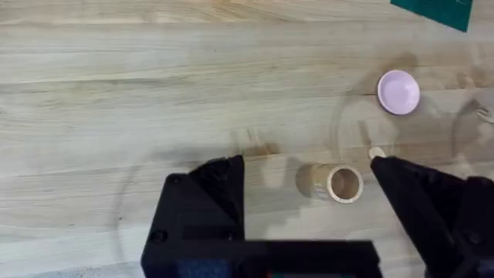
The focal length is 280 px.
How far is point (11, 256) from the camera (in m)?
0.390
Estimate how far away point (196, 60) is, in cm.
46.0
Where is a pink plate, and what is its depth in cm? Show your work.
Location: (398, 89)
Edge pixels: (398, 70), (398, 113)
Size in the image = 113 - 70 = 43 px
True size ≈ 7.8 cm
Depth = focal length · true size / size in the image = 280 · 7.8 / 43 = 50.8 cm
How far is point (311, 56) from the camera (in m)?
0.489
